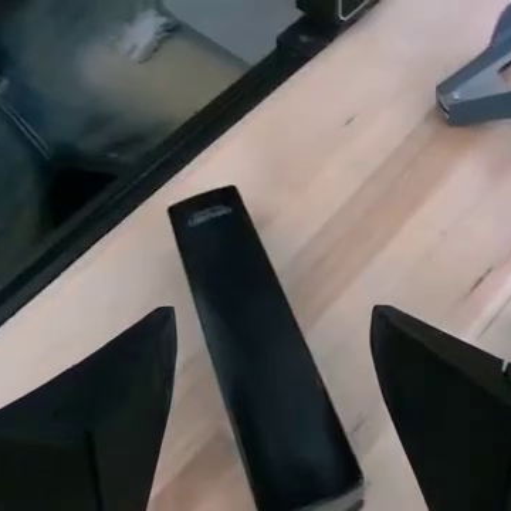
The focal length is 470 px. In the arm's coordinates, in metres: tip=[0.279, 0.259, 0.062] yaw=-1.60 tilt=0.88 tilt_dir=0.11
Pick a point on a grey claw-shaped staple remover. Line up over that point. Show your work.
Grey claw-shaped staple remover: pixel (477, 98)
Where the gripper would land: (294, 368)
Error right in the picture ≈ 0.085 m
Error up in the picture ≈ 0.120 m
Picture right, in the arm's axes = (cos(yaw), sin(yaw)) = (cos(-1.60), sin(-1.60)) = (-0.029, -1.000)
Picture up, in the arm's axes = (-sin(yaw), cos(yaw)) = (1.000, -0.029)
Move = error right · picture right + error up · picture up = 0.085 · (-0.029, -1.000) + 0.120 · (1.000, -0.029) = (0.118, -0.088) m
Goal = tip + move = (0.279, 0.259) + (0.118, -0.088) = (0.397, 0.171) m
Distance to move = √(0.118² + (-0.088)²) = 0.147 m
Lined up to begin with (within 0.02 m)? 0.147 ≥ 0.02, so no
